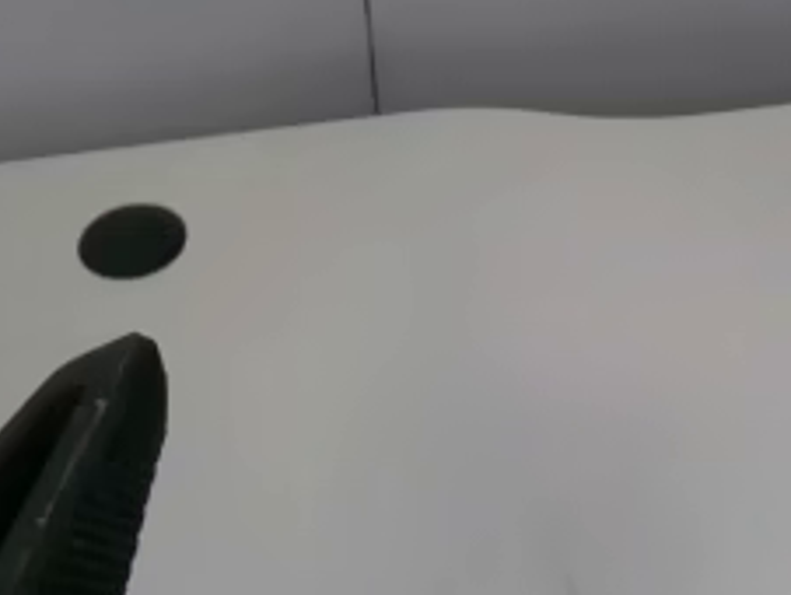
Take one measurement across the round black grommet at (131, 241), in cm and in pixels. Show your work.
True span ≈ 5.5 cm
Endpoints: (82, 241), (183, 241)
Apparent span = 183 - 82 = 101 px
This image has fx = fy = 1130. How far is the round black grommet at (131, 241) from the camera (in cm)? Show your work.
Depth = focal length · true span / apparent span = 1130 · 5.5 / 101 = 61.5 cm
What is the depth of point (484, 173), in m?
0.659
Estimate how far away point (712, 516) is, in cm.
52.1
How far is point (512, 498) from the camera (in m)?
0.524
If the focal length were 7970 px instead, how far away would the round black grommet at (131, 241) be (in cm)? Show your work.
Depth = focal length · true span / apparent span = 7970 · 5.5 / 101 = 434.0 cm
